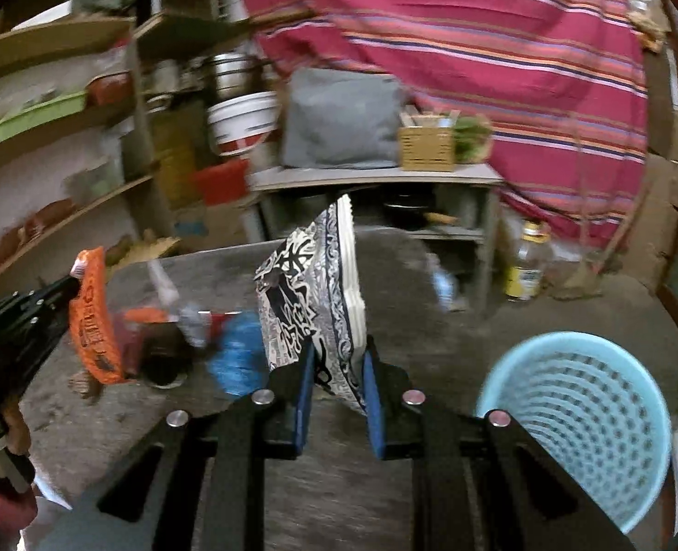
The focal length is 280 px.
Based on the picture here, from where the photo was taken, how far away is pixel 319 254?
0.119m

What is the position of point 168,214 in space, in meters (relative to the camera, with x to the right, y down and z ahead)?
(-0.621, -0.220, 0.884)

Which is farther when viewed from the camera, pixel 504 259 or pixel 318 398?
pixel 504 259

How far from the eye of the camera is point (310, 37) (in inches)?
33.26

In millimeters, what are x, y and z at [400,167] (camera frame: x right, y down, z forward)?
(190, -332, 818)

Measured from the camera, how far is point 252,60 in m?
0.856

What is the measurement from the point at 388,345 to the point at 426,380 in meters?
0.064

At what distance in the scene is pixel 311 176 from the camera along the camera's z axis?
34.32 inches

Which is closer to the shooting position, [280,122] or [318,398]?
[318,398]

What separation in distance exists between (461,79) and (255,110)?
80.1 cm

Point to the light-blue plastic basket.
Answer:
(580,422)

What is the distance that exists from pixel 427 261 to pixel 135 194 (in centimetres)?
106.5

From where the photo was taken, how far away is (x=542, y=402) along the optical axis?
0.958 ft

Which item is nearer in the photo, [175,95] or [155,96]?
[155,96]

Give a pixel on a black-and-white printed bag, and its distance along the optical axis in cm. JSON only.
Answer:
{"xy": [310, 299], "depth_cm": 12.0}

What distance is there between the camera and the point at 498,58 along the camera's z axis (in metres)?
0.726

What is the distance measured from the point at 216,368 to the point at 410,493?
0.721ft

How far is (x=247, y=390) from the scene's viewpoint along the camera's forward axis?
246mm

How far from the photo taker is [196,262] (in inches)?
21.56
